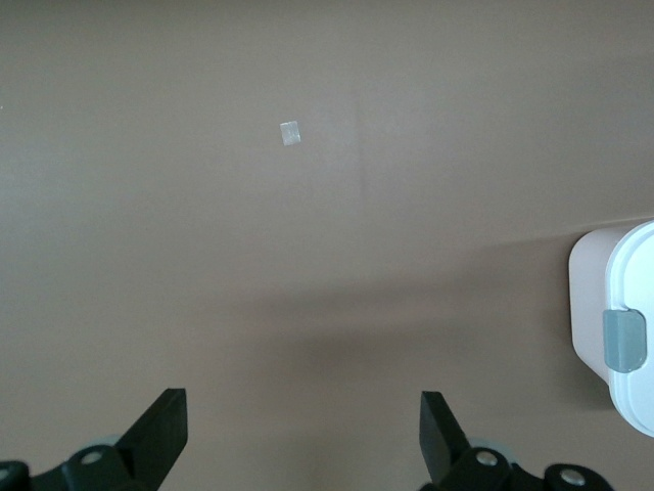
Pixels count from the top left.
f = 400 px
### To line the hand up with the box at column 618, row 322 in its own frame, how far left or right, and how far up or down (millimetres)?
Move the gripper 303 millimetres right and 32 millimetres down.

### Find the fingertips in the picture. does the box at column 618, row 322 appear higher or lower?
In the picture, the box at column 618, row 322 appears higher than the fingertips.

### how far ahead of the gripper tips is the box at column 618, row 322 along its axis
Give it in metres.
About 0.234 metres, forward only.

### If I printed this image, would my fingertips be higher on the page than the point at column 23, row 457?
Yes.

